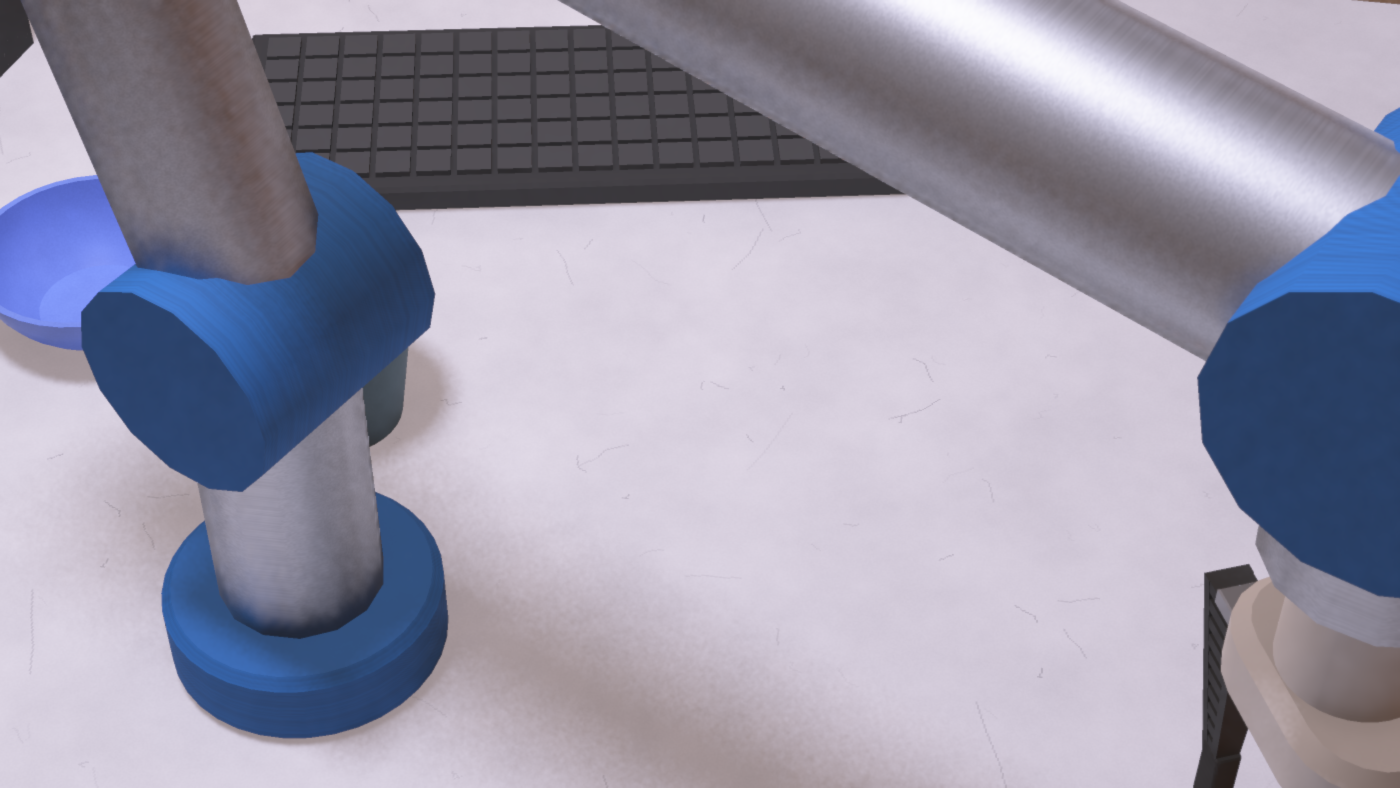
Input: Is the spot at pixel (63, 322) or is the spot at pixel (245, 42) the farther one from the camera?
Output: The spot at pixel (63, 322)
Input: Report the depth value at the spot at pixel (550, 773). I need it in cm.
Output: 86.0 centimetres
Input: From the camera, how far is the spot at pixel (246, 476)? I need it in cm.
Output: 77.0 centimetres
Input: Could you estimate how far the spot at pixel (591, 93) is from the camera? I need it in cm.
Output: 113.5 centimetres
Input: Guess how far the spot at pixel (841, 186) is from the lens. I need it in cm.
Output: 109.9 centimetres
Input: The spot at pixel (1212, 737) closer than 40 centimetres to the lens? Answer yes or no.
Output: No
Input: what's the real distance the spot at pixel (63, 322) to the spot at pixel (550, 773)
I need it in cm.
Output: 33.1 centimetres
